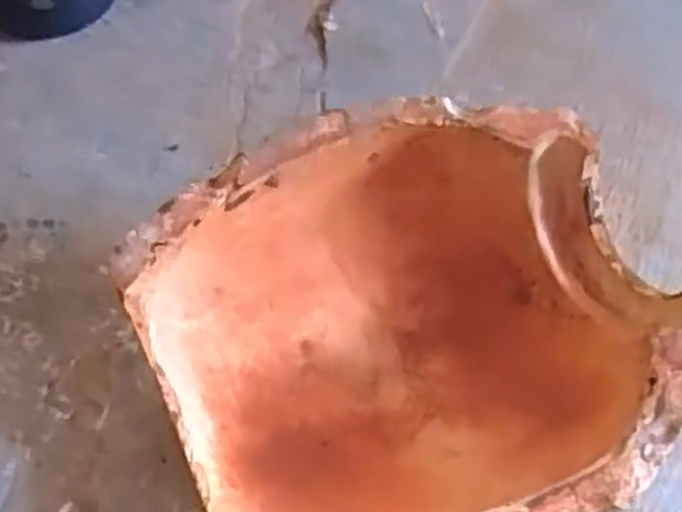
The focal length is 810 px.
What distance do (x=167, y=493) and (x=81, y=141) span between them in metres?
0.32

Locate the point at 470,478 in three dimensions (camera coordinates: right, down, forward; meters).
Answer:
(0.090, 0.156, 0.558)

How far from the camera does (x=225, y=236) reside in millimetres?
542

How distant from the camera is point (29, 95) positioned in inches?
28.30

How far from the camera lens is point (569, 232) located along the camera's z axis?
0.60m

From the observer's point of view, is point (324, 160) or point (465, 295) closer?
point (324, 160)

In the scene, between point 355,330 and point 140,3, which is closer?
point 355,330

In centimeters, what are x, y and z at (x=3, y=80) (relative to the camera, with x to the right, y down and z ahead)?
(-30.3, -15.7, 72.0)

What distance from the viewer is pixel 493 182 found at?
1.907 feet

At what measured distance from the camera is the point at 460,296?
0.62m

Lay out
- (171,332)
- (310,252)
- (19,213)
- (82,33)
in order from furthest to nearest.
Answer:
(82,33), (19,213), (310,252), (171,332)

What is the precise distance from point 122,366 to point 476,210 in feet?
0.96

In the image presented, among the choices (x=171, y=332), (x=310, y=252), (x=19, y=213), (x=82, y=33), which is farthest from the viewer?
(x=82, y=33)

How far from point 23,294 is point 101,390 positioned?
0.348ft

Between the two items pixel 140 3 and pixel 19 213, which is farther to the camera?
pixel 140 3

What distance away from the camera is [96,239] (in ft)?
2.15

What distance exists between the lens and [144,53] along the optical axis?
0.77m

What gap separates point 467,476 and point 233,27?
0.49 meters

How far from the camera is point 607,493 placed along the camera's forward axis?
0.44 m

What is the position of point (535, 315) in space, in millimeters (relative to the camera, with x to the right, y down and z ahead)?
(140, 44, 590)

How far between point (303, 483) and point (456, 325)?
168mm

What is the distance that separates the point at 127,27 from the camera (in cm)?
77.9

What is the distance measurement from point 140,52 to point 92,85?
0.06 m
